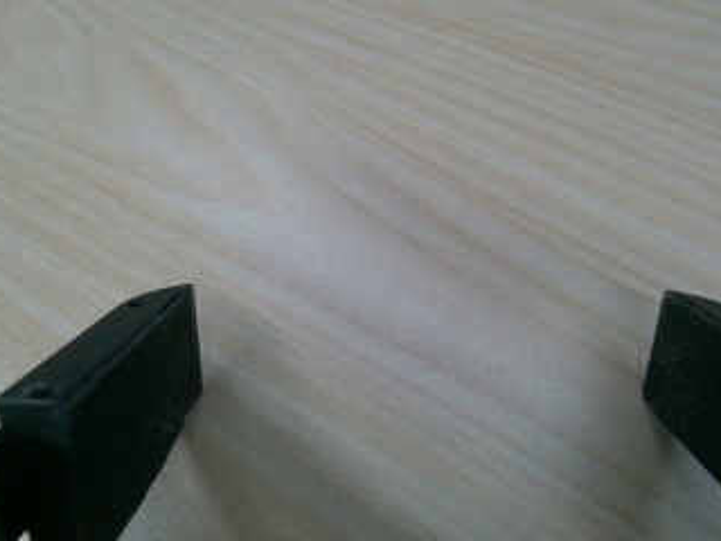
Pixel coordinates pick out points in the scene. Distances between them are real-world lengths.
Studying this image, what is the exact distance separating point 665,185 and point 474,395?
0.07 meters

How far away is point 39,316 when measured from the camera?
11.0 centimetres

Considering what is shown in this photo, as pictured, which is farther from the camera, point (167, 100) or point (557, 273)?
point (167, 100)

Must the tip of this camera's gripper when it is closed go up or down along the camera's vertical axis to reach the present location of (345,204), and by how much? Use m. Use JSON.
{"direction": "up", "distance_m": 0.023}

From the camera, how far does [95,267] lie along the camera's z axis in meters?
0.12

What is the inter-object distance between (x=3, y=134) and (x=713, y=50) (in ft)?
0.67

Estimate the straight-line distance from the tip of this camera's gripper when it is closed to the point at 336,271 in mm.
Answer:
18

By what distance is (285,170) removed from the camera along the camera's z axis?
0.413ft

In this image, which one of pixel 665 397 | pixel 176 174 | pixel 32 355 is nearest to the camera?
pixel 665 397

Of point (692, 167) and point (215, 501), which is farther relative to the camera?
point (692, 167)

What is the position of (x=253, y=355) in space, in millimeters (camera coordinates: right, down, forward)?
(-23, 18, 104)

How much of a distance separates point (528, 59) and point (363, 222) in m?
0.07

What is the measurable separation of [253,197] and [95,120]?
5.3cm

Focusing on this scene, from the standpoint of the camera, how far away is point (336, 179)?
124mm

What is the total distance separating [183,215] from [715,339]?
110mm

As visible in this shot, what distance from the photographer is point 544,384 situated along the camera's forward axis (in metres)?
0.10

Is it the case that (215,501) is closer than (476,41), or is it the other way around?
(215,501)

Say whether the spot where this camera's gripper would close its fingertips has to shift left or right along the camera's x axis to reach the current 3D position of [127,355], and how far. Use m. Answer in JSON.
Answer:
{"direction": "left", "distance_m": 0.042}

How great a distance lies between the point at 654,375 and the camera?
0.09 m

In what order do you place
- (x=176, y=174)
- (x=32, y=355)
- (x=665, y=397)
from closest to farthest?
(x=665, y=397)
(x=32, y=355)
(x=176, y=174)

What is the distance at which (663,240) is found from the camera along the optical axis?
0.11m

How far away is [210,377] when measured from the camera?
0.10m

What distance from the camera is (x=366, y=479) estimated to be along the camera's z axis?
9.2 centimetres

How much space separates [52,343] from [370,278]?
0.07 m

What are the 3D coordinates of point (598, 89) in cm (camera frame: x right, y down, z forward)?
(6.7, -5.1, 13.5)

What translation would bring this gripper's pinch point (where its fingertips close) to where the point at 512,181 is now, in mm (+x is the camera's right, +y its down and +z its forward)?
(26, -29, 10)

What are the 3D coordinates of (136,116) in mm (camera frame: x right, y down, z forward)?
(-62, -43, 136)
